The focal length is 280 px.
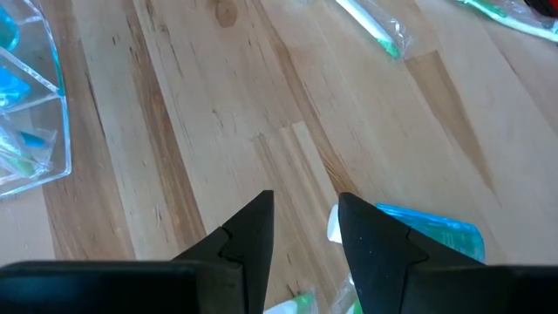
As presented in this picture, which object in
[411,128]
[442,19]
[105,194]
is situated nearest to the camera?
[105,194]

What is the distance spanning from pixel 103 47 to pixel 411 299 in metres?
0.250

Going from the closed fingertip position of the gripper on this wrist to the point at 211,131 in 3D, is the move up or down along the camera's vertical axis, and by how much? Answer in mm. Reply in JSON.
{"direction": "up", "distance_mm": 39}

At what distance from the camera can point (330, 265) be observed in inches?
7.03

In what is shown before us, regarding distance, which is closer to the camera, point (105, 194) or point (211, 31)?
point (105, 194)

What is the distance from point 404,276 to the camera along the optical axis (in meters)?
0.061

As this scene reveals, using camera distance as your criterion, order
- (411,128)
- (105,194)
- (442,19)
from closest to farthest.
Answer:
1. (105,194)
2. (411,128)
3. (442,19)

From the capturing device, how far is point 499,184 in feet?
0.655

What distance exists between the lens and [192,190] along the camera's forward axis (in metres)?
0.187

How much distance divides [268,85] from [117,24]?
12.9cm

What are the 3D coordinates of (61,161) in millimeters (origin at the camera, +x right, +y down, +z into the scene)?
(-147, 1, 187)

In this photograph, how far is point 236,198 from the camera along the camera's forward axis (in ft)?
0.614

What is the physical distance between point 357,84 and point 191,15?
0.467 ft

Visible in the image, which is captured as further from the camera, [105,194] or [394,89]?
[394,89]

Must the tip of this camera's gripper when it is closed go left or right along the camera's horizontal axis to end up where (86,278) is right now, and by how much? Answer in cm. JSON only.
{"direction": "left", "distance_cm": 3.5}

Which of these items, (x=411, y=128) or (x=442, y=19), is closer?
(x=411, y=128)

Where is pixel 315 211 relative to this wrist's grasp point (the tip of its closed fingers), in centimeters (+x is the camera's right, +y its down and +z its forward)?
(1.2, 1.5, 7.8)

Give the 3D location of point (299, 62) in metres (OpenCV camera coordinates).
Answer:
(0.014, -0.075, 0.218)

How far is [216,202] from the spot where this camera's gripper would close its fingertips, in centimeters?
9.3

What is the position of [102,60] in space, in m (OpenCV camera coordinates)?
(-0.133, -0.074, 0.209)

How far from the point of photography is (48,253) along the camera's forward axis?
0.171 meters

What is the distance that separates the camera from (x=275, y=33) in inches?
8.82

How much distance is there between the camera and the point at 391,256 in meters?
0.067

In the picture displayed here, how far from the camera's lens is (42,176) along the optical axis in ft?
0.601

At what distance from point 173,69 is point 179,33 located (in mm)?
32

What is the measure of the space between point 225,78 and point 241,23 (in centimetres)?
5.2

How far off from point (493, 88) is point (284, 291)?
0.221 metres
